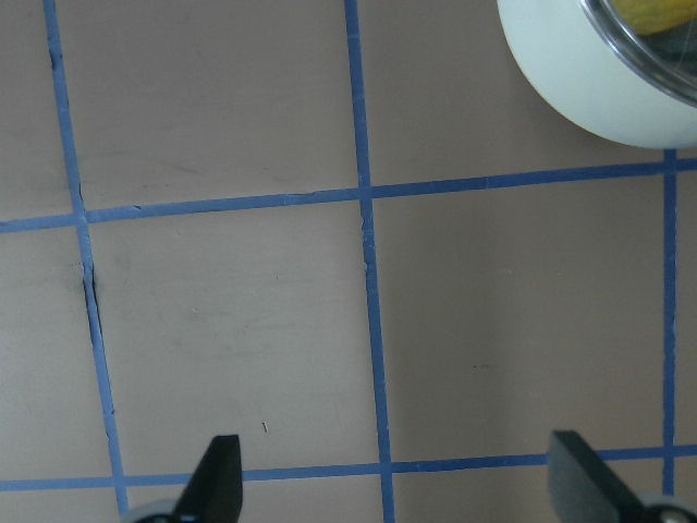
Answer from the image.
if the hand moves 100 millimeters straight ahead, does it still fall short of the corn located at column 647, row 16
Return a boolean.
true
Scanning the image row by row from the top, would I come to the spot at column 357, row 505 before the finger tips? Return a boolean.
false
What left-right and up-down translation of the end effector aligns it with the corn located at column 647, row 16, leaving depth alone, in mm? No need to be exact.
right by 174 and up by 196
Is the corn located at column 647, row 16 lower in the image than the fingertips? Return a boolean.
false
